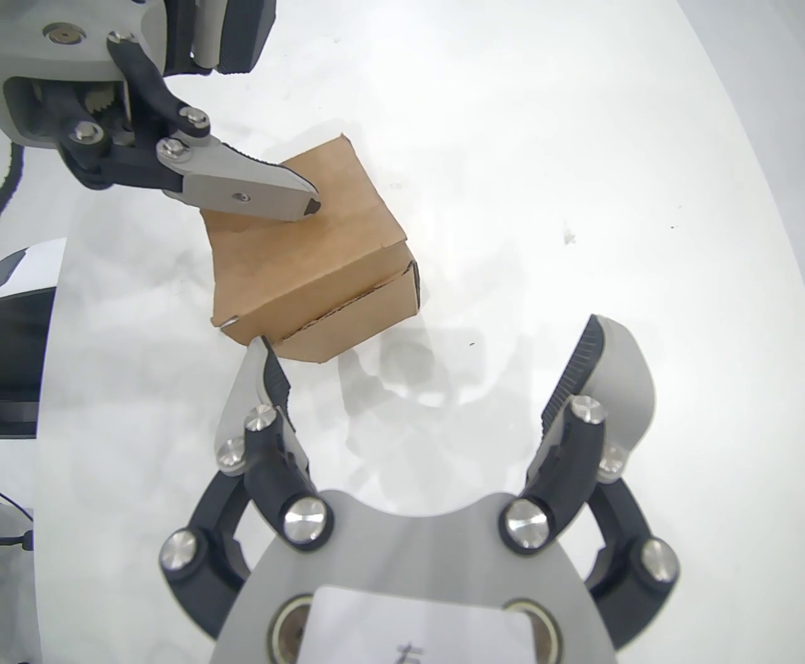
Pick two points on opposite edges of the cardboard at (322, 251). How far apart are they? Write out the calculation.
True size ≈ 8.0 cm
Edges: (213, 309), (392, 215)
Size in the image = √((392 − 213)² + (309 − 215)²) = 202 px
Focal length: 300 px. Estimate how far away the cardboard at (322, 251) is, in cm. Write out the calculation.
Distance from the camera = focal length × true size / size in the image = 300 × 8.0 / 202 = 11.9 cm
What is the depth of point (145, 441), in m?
0.19
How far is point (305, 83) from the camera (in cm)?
25.6
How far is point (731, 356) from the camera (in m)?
0.19
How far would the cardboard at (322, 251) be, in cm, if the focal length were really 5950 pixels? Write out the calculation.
Distance from the camera = focal length × true size / size in the image = 5950 × 8.0 / 202 = 235.6 cm
